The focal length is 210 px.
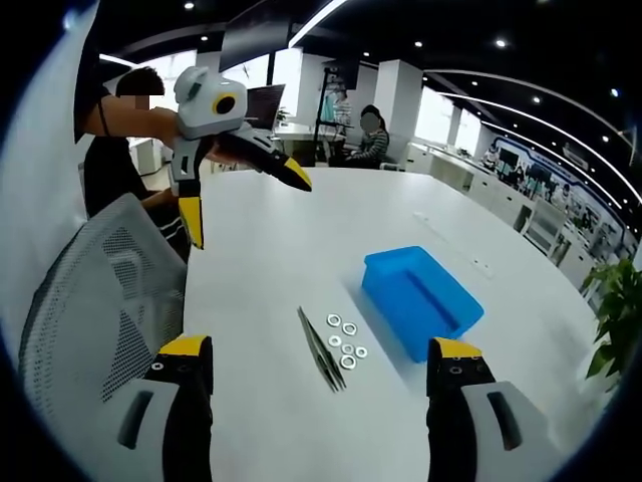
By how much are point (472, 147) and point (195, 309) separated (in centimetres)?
739.6

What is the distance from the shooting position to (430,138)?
177.57 inches

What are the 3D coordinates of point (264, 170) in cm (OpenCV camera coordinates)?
(-7.3, -9.5, 25.0)

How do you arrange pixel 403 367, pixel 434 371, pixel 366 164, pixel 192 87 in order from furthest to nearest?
pixel 366 164
pixel 403 367
pixel 192 87
pixel 434 371

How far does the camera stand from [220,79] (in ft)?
0.500

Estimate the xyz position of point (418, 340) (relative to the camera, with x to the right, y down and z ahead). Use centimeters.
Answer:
(11.3, 11.2, 21.0)

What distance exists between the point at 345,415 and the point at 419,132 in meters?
5.661

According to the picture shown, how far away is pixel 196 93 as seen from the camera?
0.148 m

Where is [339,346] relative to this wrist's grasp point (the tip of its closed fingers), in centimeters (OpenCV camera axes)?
(1.7, 6.0, 10.7)

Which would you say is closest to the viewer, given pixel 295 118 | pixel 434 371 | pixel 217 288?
pixel 434 371

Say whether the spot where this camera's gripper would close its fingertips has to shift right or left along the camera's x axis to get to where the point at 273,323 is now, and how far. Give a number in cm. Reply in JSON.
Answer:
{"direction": "left", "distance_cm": 6.5}

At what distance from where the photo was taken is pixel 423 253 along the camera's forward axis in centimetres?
33.0

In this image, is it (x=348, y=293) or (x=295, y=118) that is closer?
(x=348, y=293)

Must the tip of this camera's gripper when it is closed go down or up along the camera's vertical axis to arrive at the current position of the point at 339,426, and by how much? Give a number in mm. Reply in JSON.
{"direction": "down", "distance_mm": 117}

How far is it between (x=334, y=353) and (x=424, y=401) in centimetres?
12.7

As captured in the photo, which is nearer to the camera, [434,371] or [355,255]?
[434,371]

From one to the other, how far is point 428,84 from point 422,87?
0.353 metres

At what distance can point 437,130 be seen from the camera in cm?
443.0

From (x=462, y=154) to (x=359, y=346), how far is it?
575.1 cm

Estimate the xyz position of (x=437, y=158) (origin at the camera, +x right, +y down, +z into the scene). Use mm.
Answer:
(1724, -1291, 2621)

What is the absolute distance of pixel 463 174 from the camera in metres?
2.621

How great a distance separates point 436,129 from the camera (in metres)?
4.397

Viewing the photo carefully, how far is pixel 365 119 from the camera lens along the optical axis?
6.438ft

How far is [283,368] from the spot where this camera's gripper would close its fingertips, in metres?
0.115

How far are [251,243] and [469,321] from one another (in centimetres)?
38.0

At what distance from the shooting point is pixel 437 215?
613 millimetres

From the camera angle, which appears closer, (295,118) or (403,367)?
(403,367)
